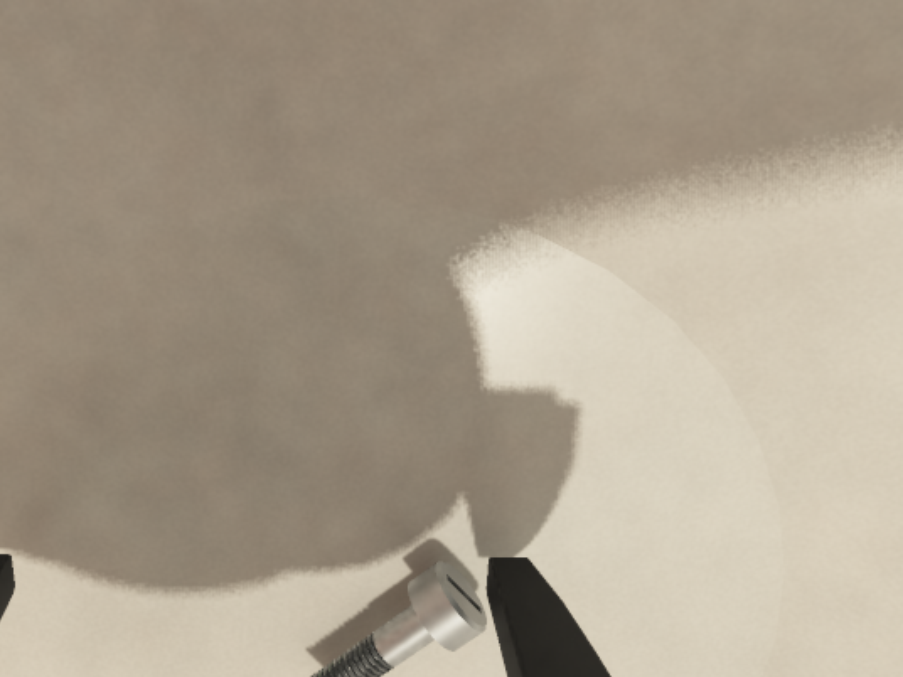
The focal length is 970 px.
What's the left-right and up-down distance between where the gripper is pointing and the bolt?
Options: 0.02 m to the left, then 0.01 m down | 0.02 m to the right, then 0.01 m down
0.02 m to the right, then 0.01 m down
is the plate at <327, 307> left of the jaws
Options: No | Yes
No
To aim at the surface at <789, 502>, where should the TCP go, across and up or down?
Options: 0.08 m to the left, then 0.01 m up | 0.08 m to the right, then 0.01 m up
0.08 m to the right, then 0.01 m up
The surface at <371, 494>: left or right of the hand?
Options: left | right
right
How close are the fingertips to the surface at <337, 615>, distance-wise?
0.02 m
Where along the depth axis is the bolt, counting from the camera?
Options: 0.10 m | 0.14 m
0.14 m
